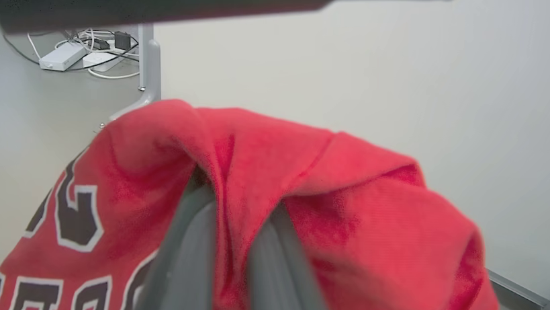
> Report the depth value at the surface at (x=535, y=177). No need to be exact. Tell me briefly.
Roughly 53 cm from the viewpoint.
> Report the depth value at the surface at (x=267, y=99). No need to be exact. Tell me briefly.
Roughly 69 cm from the viewpoint.
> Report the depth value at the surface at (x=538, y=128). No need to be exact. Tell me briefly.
Roughly 49 cm from the viewpoint.
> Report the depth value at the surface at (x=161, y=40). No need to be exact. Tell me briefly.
Roughly 76 cm from the viewpoint.
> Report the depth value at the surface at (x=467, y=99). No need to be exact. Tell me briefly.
Roughly 52 cm from the viewpoint.
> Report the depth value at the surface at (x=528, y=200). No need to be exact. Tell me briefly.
Roughly 55 cm from the viewpoint.
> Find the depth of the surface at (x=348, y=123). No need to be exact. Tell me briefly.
The camera is 63 cm from the surface at (x=348, y=123).
